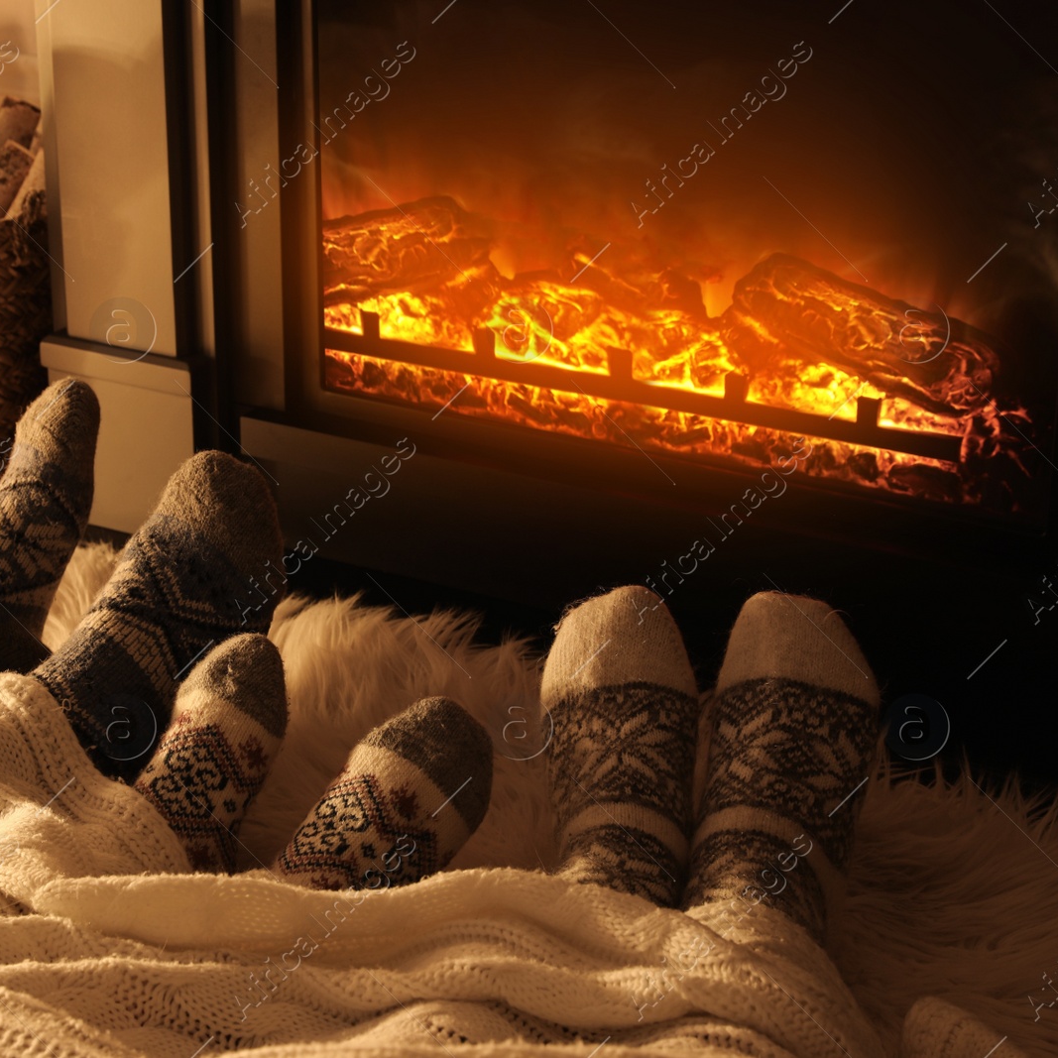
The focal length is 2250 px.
1. Determine the physical width of the patterned knitted sock near (783,764). A rough figure will do. Spell it out.
Eleven centimetres
2. How much is the distance from the patterned knitted sock near (783,764) to the burning log near (858,336)? A rough figure will do. Spell it out.
Thirty-eight centimetres
